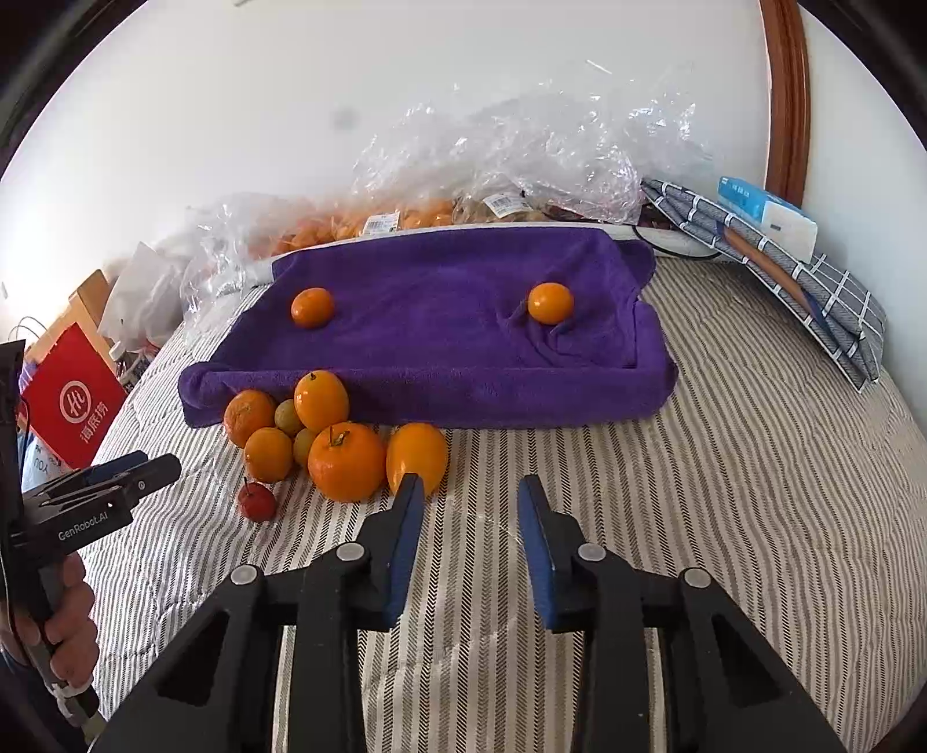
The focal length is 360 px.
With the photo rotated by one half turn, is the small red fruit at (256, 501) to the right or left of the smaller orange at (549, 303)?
Right

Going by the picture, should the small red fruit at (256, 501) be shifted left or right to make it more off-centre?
Left

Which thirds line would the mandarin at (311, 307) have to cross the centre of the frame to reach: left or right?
Right

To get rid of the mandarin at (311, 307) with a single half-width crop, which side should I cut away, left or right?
Left

